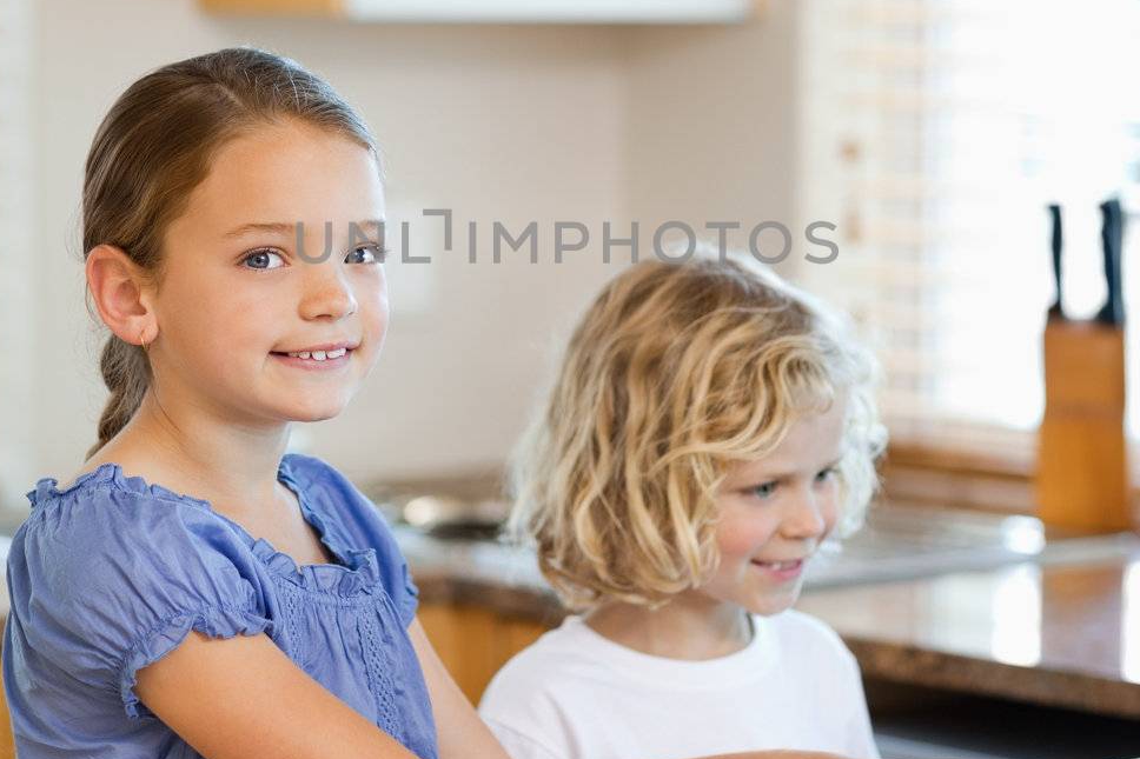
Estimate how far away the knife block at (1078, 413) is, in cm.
297.7
